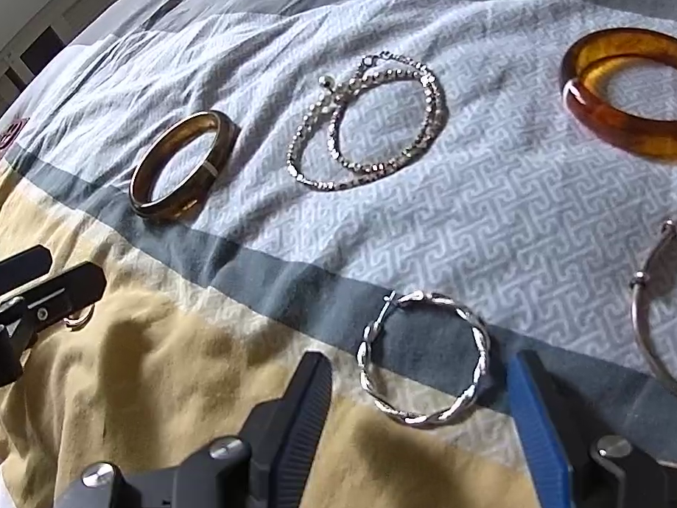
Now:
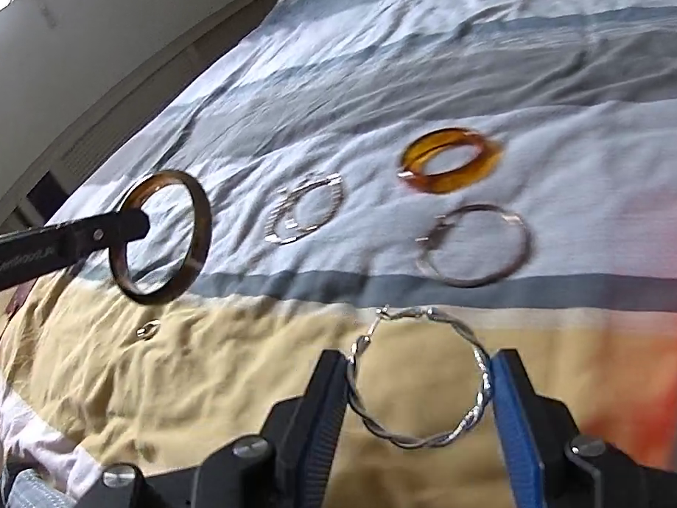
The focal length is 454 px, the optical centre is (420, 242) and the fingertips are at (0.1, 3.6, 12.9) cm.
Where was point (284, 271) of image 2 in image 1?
[313, 264]
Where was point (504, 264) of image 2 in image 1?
out of view
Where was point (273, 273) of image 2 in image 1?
[291, 259]
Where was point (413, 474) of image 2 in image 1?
out of view
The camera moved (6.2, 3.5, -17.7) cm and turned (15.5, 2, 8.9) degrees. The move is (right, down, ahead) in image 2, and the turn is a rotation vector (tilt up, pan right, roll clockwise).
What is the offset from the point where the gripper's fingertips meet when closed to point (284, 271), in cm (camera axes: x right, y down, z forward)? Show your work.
In image 1: (313, 264)
Lens distortion: small
Without the rotation = (313, 264) rotated by (-15.5, -2, -8.9) degrees = (304, 411)
Shift in y = 411 - 271 = 140 px
Pixels from centre = 411 - 242 = 169 px
Depth = (focal length * move down - pixels from centre * move ahead) / shift = (454 * 3.5 - 169 * (-17.7)) / 140 = (1589 - (-2991.3)) / 140 = 4580.3 / 140 = 32.7 cm
Right of the camera ~ -10.1 cm
Down from the camera ~ 2.1 cm
From the fingertips = (right, down, depth) - fingertips = (-10.1, 2.1, 32.7) - (0.1, 3.6, 12.9) = (-10.2, -1.5, 19.8) cm
If I closed now, would that point be between the fingertips? no
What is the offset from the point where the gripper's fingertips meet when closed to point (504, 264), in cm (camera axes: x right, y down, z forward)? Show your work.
In image 1: out of view, so can't triangulate
Depth by eye ~ 26.7 cm
Right of the camera = (x - centre x) * depth / focal length = (504 - 420) * 26.7 / 454 = 4.9 cm
Down from the camera = (y - centre y) * depth / focal length = (264 - 242) * 26.7 / 454 = 1.3 cm
From the fingertips = (right, down, depth) - fingertips = (4.9, 1.3, 26.7) - (0.1, 3.6, 12.9) = (4.8, -2.3, 13.8) cm
If I closed now, would that point be between the fingertips? no
